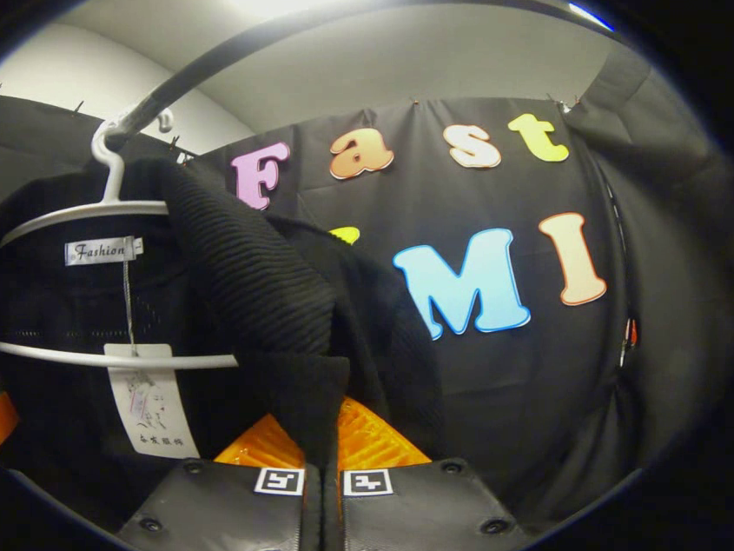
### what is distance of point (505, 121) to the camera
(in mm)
816

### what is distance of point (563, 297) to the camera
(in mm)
633

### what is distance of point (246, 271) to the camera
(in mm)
98

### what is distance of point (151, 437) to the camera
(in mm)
103

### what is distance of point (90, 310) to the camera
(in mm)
100

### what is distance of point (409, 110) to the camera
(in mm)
934

